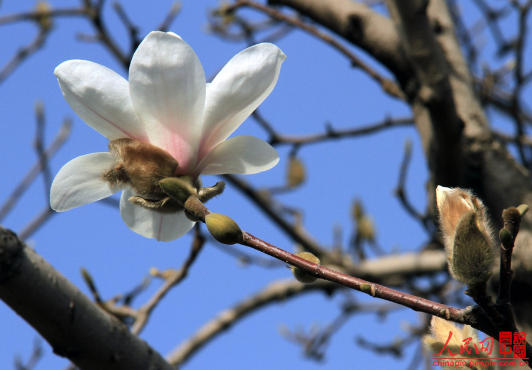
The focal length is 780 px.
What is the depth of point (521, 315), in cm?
54.4
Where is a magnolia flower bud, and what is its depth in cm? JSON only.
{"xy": [466, 234], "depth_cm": 31.8}
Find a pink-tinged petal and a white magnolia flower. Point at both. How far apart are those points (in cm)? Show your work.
Pink-tinged petal: pixel (169, 95), depth ≈ 35.7 cm
White magnolia flower: pixel (164, 125), depth ≈ 36.4 cm
Gap across the image ≈ 1.4 cm
Depth gap = 36.4 − 35.7 = 0.7 cm
Total distance = √(gap across the image² + depth gap²) = √(1.4² + 0.7²) = 1.6 cm
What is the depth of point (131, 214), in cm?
40.1
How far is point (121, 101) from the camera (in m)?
0.360
